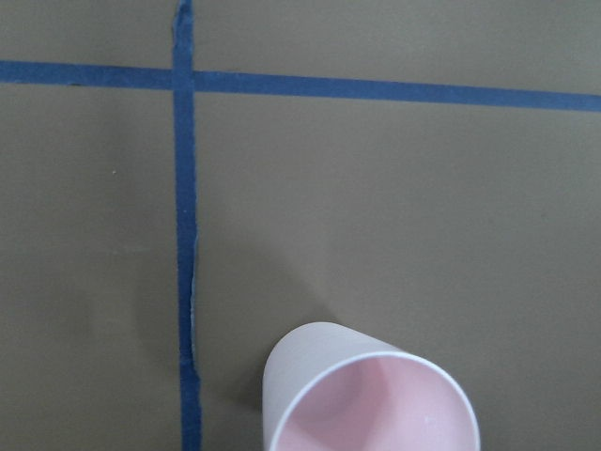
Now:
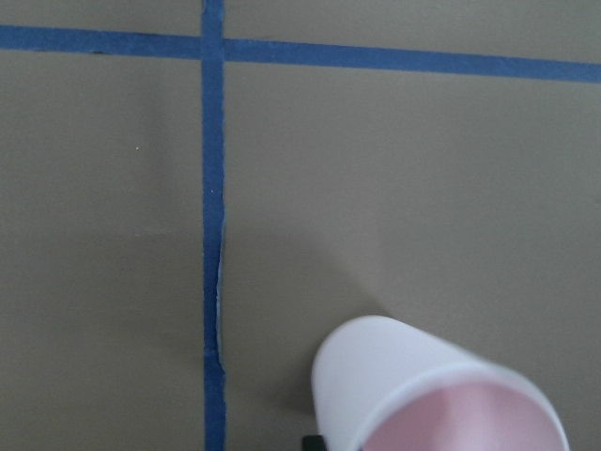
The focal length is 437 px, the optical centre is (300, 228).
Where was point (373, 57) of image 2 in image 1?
[333, 87]
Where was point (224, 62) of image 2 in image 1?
[194, 92]
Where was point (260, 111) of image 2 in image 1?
[229, 137]
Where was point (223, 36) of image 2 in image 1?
[193, 68]
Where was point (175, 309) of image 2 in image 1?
[151, 321]
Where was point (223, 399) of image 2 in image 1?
[198, 404]
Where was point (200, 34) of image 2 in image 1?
[171, 67]
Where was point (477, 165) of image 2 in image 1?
[430, 184]
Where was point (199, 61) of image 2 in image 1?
[171, 92]
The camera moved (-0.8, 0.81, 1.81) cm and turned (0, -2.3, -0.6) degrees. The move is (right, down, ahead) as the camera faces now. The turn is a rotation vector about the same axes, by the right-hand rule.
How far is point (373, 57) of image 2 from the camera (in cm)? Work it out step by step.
Same point in image 1: (333, 87)
Lens distortion: small
Corrected for the turn = (333, 87) rotated by (0, 2.3, 0.6) degrees = (352, 87)
Parallax in y = 87 - 57 = 30 px
Pixels from centre = 87 - 228 = -141 px
Depth = (focal length · move down - pixels from centre · move ahead) / parallax = (437 · 0.81 - (-141) · 1.81) / 30 = (353.97 - (-255.21)) / 30 = 609.18 / 30 = 20.3 cm
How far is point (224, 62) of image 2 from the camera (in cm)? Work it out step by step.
Same point in image 1: (194, 92)
Lens distortion: small
Corrected for the turn = (194, 92) rotated by (0, 2.3, 0.6) degrees = (214, 92)
Parallax in y = 92 - 62 = 30 px
Pixels from centre = 92 - 228 = -136 px
Depth = (focal length · move down - pixels from centre · move ahead) / parallax = (437 · 0.81 - (-136) · 1.81) / 30 = (353.97 - (-246.16)) / 30 = 600.13 / 30 = 20.0 cm
